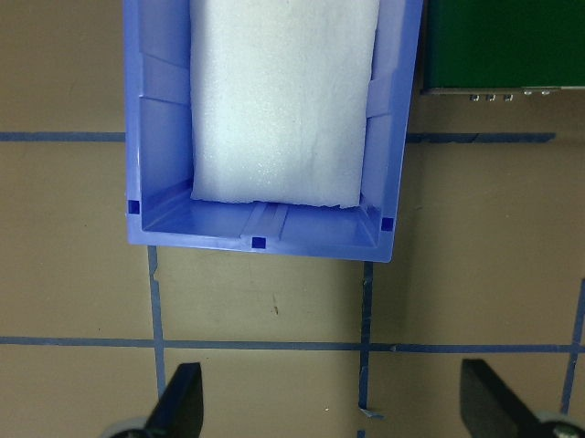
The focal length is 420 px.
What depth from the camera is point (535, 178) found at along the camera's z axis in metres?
0.44

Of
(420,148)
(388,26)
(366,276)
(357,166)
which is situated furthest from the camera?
(366,276)

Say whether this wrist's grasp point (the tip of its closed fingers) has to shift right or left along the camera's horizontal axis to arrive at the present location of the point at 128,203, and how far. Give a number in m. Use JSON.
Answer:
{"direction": "left", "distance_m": 0.136}

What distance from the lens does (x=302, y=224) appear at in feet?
1.19

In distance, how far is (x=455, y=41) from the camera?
1.136ft

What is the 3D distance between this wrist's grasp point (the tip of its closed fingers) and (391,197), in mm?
178

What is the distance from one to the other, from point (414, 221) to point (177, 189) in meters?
0.24

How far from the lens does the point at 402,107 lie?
0.30 meters

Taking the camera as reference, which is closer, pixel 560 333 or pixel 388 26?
pixel 388 26

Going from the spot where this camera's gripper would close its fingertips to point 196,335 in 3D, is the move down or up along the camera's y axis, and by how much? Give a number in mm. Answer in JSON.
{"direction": "down", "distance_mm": 75}

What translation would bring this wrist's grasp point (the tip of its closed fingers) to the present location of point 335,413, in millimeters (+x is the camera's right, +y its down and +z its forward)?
(37, 175, 349)

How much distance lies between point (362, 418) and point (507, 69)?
1.339ft

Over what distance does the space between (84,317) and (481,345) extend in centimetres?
45.6

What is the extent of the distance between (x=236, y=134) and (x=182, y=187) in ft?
0.23

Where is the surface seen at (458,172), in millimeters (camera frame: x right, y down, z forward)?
(169, -51, 440)

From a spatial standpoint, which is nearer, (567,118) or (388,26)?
(388,26)

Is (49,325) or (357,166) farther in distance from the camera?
(49,325)

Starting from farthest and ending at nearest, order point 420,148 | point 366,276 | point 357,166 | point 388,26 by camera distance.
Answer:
point 366,276, point 420,148, point 357,166, point 388,26

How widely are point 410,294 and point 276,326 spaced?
0.15 meters

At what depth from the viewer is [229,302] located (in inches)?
18.82

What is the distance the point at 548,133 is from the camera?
1.408 feet

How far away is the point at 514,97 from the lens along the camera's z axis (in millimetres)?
421

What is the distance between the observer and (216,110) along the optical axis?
392 millimetres

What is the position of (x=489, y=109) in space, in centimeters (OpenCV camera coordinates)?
(19.5, -11.1, 42.4)

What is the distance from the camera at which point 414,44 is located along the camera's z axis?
0.947 feet

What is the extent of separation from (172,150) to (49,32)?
0.19m

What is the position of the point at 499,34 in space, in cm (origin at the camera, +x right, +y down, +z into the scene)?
(16.7, -15.2, 34.5)
